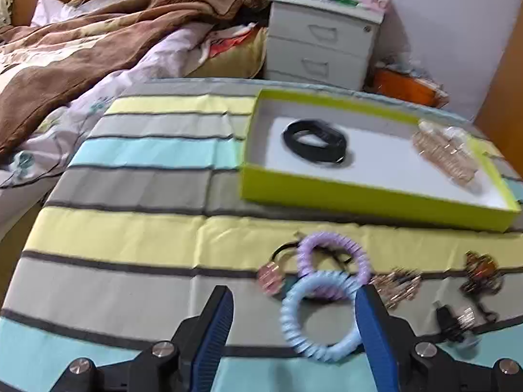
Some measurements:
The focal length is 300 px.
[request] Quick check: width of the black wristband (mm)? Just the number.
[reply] 63
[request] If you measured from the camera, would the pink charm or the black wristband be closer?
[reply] pink charm
